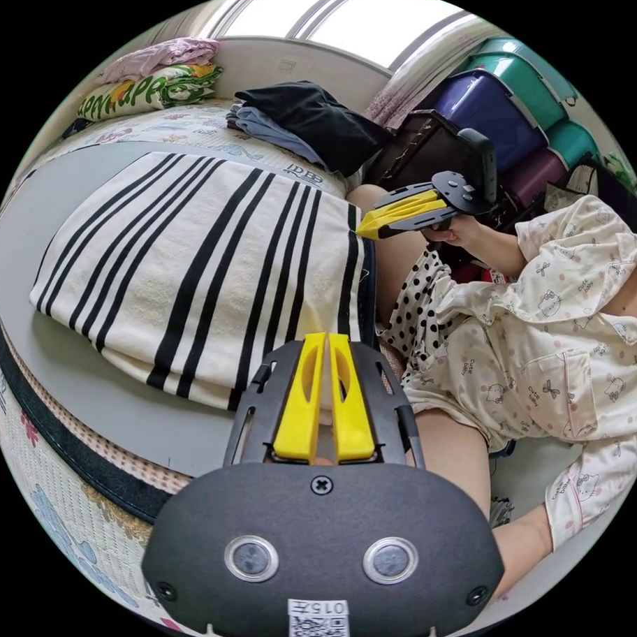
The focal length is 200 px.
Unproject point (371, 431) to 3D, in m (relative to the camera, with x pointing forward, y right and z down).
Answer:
(0.064, 0.020, 0.042)

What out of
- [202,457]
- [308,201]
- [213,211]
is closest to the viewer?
[202,457]

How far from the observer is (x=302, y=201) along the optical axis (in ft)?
0.902

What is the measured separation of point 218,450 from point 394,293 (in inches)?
17.60

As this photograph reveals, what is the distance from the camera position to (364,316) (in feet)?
0.813

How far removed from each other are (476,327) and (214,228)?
433 millimetres

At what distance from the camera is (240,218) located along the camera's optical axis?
0.715 feet

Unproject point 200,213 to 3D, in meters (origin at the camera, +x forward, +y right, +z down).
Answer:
(0.196, -0.144, -0.129)

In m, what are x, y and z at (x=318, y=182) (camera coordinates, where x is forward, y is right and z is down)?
(0.455, -0.004, -0.362)

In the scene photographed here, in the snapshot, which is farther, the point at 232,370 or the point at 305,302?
the point at 305,302

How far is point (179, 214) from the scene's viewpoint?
18.4 centimetres

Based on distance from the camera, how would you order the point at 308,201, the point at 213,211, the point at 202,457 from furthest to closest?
the point at 308,201 > the point at 213,211 > the point at 202,457

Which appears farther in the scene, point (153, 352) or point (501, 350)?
point (501, 350)

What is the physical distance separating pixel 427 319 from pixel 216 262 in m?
0.391

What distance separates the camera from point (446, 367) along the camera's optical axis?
0.307 meters

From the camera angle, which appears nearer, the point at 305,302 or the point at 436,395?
the point at 305,302

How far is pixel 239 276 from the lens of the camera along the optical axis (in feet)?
0.625

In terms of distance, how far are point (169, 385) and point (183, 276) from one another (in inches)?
3.93

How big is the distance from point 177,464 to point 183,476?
0.012m

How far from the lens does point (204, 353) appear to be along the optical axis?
0.152 meters

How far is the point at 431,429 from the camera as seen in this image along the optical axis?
10.96 inches

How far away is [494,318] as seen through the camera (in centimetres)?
26.3

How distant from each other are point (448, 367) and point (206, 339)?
1.229ft
